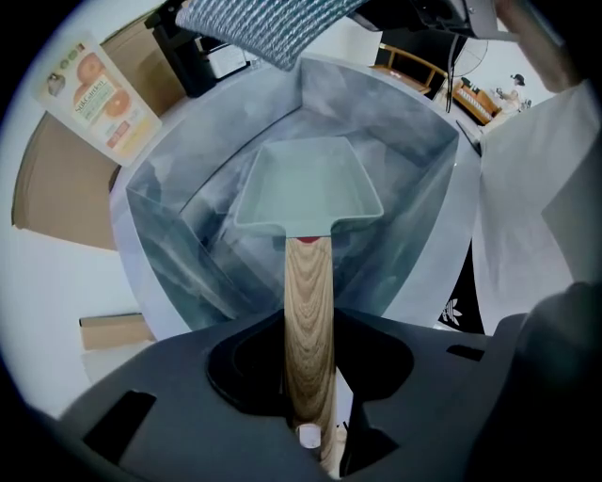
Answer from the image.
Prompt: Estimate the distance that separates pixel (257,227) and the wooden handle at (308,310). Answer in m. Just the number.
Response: 0.089

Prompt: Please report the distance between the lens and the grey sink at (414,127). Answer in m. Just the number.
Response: 0.172

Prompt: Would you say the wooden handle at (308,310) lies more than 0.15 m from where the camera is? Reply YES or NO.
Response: NO

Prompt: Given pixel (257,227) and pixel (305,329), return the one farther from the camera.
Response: pixel (257,227)

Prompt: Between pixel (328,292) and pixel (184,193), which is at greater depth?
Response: pixel (184,193)

